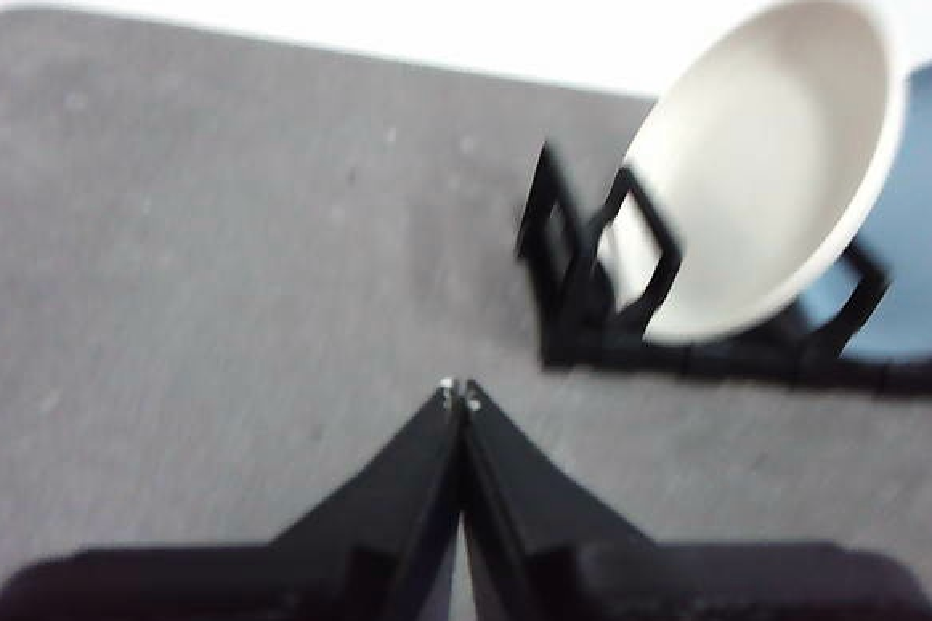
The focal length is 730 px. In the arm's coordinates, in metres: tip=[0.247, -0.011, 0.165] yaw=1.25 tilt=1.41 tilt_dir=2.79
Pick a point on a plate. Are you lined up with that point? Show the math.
Plate: pixel (762, 156)
Going straight down, the gripper lands: below the picture
Gap right in the picture ~ 0.185 m
Gap up in the picture ~ 0.292 m
Picture right, in the arm's axes = (cos(yaw), sin(yaw)) = (cos(1.25), sin(1.25)) = (0.315, 0.949)
Picture up, in the arm's axes = (-sin(yaw), cos(yaw)) = (-0.949, 0.315)
Move = gap right * picture right + gap up * picture up = 0.185 * (0.315, 0.949) + 0.292 * (-0.949, 0.315) = (-0.219, 0.268) m
Target = tip + move = (0.247, -0.011) + (-0.219, 0.268) = (0.028, 0.257) m
Distance to move = sqrt((-0.219)**2 + 0.268**2) = 0.346 m
Lined up (within 0.02 m)? 0.346 >= 0.02, so no
